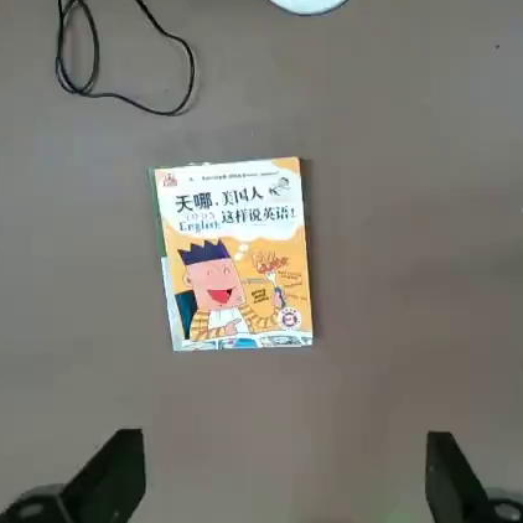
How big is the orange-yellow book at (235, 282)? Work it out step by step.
Physical size ≈ 23.2 cm
Edge pixels: (226, 163), (240, 348)
Size in pixels = √((240 − 226)² + (348 − 163)²) = 186 px
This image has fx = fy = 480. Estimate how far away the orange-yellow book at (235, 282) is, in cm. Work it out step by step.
Depth = focal length × physical size ÷ size in pixels = 480 × 23.2 ÷ 186 = 59.9 cm
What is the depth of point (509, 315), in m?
0.632
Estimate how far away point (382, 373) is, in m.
0.656
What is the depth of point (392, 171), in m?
0.591
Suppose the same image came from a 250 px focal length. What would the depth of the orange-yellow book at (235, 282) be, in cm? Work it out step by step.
Depth = focal length × physical size ÷ size in pixels = 250 × 23.2 ÷ 186 = 31.2 cm
